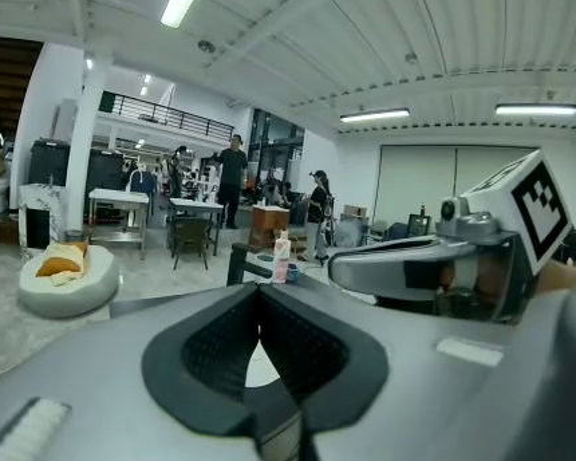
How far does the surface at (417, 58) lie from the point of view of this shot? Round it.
In camera coordinates, the surface at (417, 58) has a depth of 1.7 metres.
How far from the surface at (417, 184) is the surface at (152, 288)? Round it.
As the crow flies, the surface at (152, 288) to the surface at (417, 184) is 5.3 metres.
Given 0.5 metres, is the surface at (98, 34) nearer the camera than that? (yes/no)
no
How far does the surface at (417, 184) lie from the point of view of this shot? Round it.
Along the camera's viewing axis, the surface at (417, 184) is 4.3 metres out.
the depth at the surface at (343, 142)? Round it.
The range from the camera to the surface at (343, 142) is 5.2 metres.
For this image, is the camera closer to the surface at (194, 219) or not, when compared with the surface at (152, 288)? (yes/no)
no
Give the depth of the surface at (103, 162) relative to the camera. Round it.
In camera coordinates, the surface at (103, 162) has a depth of 2.0 metres.
